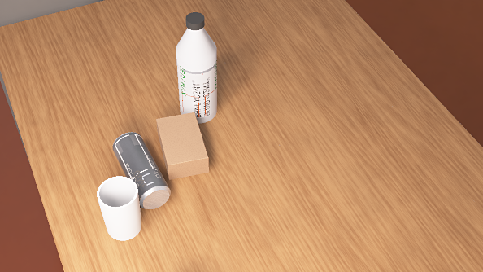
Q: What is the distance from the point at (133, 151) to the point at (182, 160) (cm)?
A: 8.1 cm
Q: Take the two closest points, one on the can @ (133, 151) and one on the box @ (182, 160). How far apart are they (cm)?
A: 1.3 cm
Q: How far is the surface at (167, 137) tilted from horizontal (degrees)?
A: 0 deg
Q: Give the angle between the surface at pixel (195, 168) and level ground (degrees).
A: 90 deg
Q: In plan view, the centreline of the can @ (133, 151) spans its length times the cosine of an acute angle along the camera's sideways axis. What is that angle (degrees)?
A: 63 deg
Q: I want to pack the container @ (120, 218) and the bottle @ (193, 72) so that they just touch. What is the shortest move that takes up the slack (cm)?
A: 21.4 cm
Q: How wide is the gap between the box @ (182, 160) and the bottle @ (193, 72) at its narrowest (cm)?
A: 0.9 cm
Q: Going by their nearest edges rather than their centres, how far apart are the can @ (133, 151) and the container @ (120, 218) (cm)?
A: 0.6 cm
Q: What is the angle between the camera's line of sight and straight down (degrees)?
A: 42 deg
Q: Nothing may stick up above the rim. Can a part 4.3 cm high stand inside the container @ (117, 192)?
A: Yes
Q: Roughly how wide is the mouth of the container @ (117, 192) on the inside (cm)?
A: 5.3 cm
